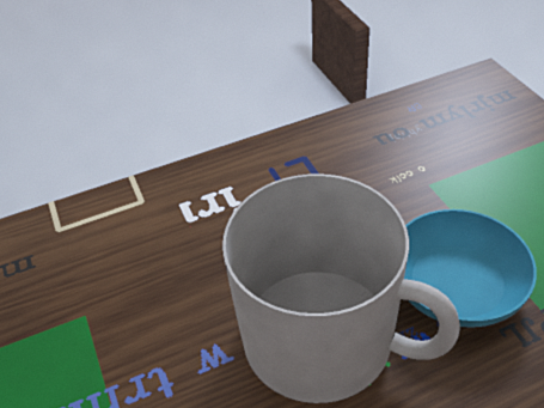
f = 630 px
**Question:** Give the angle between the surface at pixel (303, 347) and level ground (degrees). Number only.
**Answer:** 89

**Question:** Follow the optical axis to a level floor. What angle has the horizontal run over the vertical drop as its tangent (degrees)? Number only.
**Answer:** 44

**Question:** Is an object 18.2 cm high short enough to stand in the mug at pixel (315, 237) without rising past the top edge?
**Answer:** No.

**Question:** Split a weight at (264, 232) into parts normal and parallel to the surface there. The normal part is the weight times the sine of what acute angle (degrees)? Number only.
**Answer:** 1

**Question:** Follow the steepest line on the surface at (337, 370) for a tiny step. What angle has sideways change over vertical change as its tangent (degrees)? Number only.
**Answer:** 2

